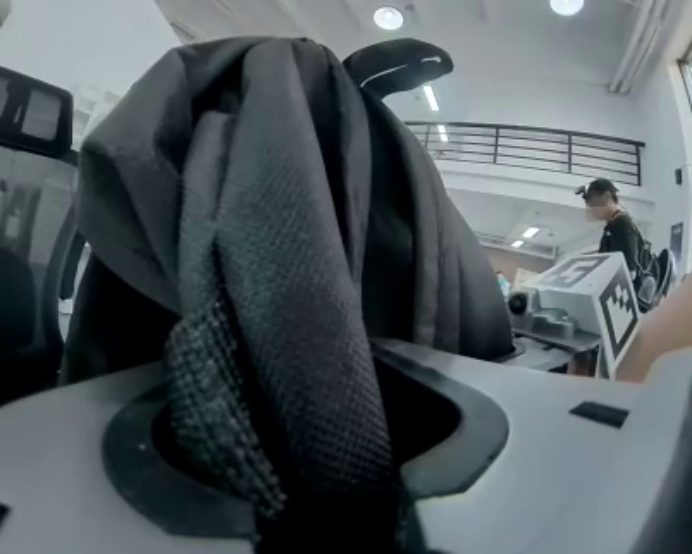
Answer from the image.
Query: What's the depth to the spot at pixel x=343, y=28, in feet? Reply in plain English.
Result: Seen from the camera, the spot at pixel x=343, y=28 lies at a depth of 14.5 feet.
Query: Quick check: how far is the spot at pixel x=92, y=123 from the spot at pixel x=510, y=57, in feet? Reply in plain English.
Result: Going straight from the spot at pixel x=92, y=123 to the spot at pixel x=510, y=57 covers 22.7 feet.
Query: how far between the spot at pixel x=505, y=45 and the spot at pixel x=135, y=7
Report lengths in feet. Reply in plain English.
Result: The straight-line distance between the spot at pixel x=505, y=45 and the spot at pixel x=135, y=7 is 20.4 feet.
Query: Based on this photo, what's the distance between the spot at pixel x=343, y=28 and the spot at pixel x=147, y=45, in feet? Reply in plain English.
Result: The straight-line distance between the spot at pixel x=343, y=28 and the spot at pixel x=147, y=45 is 16.0 feet.
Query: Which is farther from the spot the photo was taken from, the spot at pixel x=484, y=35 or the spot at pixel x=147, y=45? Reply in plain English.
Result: Checking the spot at pixel x=484, y=35 against the spot at pixel x=147, y=45, the farther from the camera turns out to be the spot at pixel x=484, y=35.
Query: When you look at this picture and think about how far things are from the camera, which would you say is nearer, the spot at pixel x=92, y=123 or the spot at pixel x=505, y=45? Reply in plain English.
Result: Of the spot at pixel x=92, y=123 and the spot at pixel x=505, y=45, the shallower in depth is the spot at pixel x=92, y=123.
